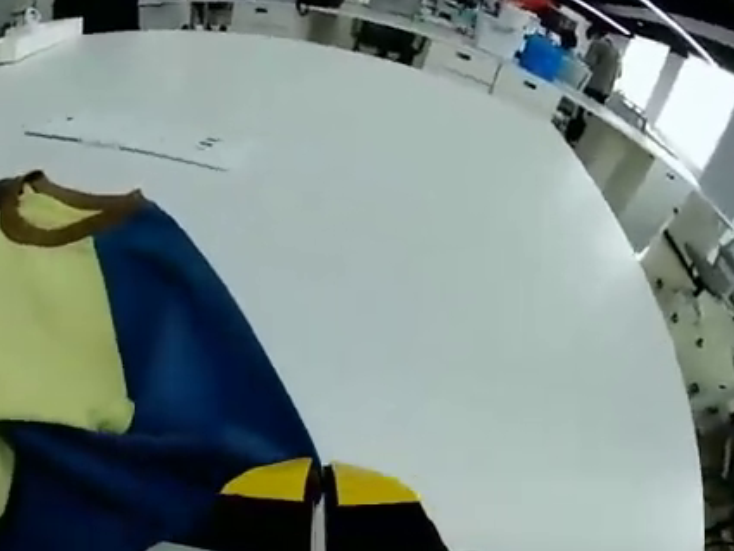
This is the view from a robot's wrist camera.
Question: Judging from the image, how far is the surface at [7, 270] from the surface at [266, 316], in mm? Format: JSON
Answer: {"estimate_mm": 175}

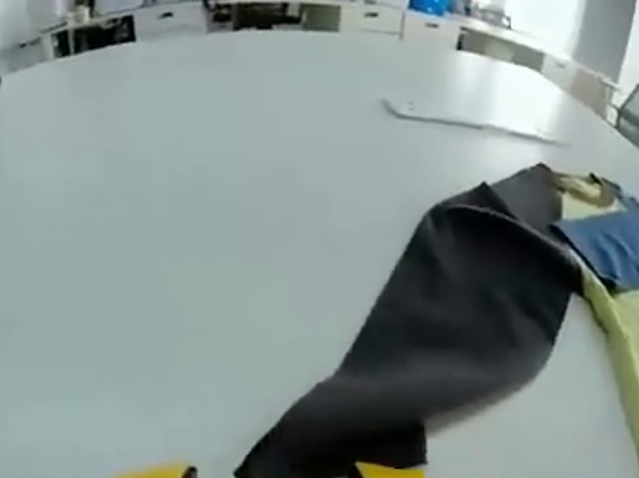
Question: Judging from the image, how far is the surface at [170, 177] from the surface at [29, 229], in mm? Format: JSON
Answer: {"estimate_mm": 126}

